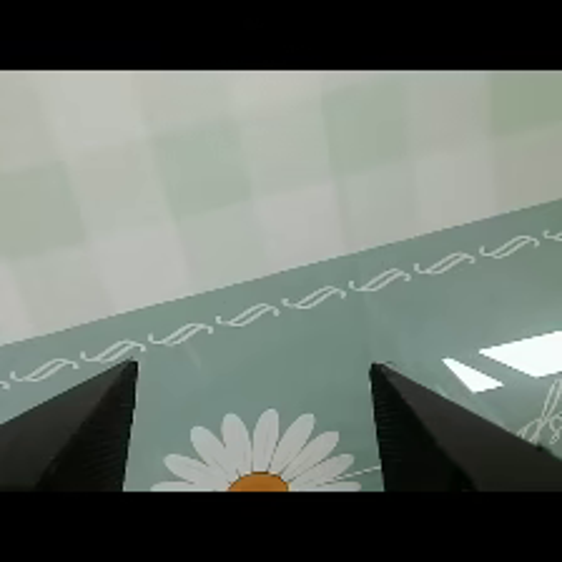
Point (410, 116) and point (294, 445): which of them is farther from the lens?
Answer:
point (294, 445)
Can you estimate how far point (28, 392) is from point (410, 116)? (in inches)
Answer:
roughly 8.9 inches
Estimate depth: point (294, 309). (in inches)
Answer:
roughly 11.9 inches
